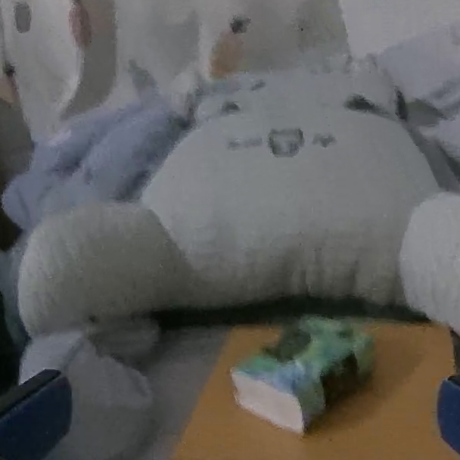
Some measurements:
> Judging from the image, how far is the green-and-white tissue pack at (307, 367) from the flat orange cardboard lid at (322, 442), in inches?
They're about 3.1in apart.
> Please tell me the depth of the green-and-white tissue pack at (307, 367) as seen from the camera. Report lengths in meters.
That's 0.556m.
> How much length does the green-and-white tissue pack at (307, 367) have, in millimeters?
142mm or so.
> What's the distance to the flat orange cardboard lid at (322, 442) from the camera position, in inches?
Estimated at 20.6in.
